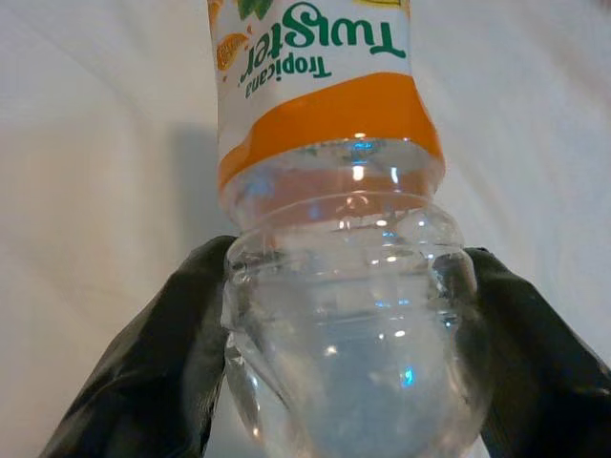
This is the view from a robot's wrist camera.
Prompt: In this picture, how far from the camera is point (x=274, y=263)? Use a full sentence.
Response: Point (x=274, y=263) lies at roughly 7.7 cm from the camera.

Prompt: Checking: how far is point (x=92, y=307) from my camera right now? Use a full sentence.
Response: From where the picture was taken, point (x=92, y=307) is about 12.5 cm away.

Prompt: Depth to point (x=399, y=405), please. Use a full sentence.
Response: Point (x=399, y=405) lies at roughly 6.8 cm from the camera.

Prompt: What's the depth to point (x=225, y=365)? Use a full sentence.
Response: Point (x=225, y=365) sits 8.0 cm from the camera.

